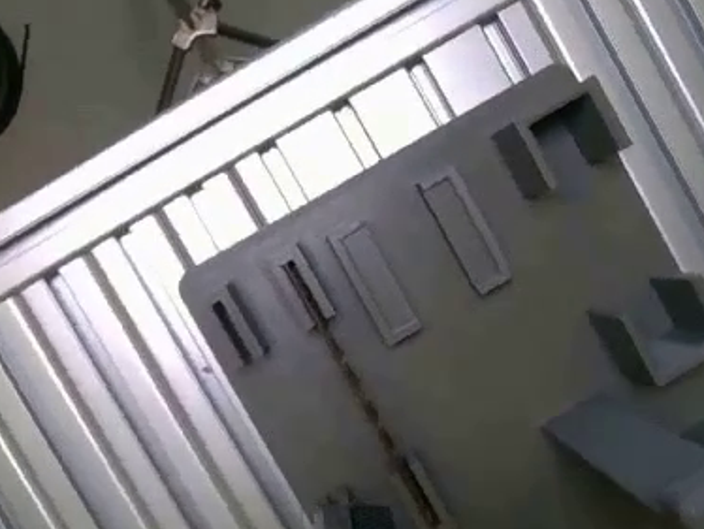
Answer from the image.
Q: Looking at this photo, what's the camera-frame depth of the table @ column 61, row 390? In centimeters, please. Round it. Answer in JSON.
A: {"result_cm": 34}
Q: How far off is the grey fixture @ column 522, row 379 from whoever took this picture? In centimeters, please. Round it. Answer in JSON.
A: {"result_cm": 35}
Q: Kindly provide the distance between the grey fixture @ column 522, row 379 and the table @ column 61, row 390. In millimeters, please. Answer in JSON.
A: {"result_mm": 218}
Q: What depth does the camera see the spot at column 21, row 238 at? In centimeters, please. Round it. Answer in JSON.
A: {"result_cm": 34}
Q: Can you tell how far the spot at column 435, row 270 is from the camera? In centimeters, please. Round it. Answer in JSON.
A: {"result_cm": 35}
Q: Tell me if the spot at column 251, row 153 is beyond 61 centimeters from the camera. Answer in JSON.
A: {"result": false}
